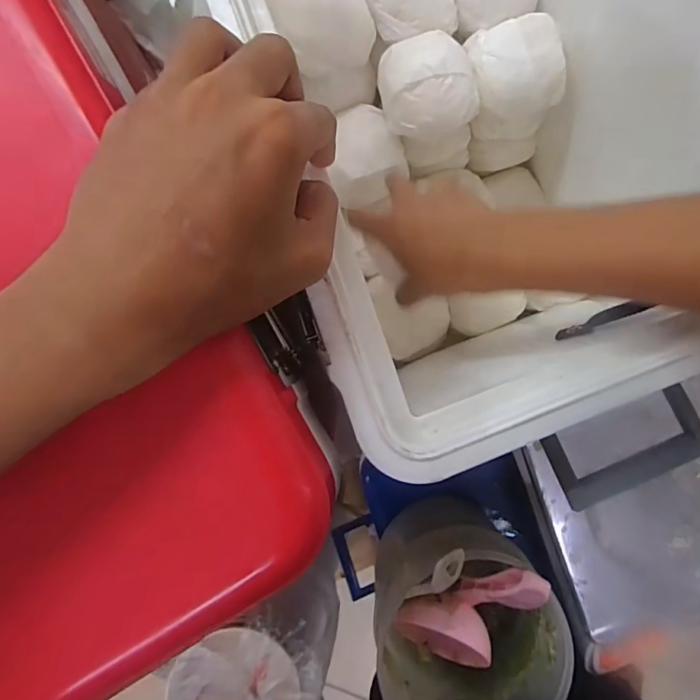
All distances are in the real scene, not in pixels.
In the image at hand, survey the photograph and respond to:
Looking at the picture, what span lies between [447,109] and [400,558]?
0.47 meters

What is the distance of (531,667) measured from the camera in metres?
0.44

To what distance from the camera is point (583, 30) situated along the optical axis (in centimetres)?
33.9

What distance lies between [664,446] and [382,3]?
404 mm

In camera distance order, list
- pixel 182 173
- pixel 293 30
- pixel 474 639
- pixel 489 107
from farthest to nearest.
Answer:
1. pixel 474 639
2. pixel 489 107
3. pixel 293 30
4. pixel 182 173

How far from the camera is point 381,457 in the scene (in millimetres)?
224

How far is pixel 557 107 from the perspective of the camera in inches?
16.10

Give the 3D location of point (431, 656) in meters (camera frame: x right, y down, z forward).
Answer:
(0.090, 0.317, 0.503)

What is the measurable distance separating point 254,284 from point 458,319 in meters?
0.33

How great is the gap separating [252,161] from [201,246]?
0.03 m

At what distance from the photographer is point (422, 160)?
1.406 feet

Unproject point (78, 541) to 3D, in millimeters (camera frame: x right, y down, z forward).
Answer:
(-101, 70, 193)

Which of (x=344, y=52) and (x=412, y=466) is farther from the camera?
(x=344, y=52)

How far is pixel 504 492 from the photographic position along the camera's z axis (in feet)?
1.93

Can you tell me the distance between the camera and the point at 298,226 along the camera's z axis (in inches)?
6.92

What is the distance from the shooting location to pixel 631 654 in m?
0.50

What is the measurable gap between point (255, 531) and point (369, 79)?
0.39 metres

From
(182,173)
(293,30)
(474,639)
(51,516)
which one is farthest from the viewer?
(474,639)

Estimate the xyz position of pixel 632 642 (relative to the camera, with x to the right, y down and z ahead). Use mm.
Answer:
(312, 317, 499)

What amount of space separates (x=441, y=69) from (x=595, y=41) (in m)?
0.13

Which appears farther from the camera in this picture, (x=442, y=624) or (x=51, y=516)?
(x=442, y=624)

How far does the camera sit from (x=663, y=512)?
462mm

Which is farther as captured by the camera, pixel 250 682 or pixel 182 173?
pixel 250 682
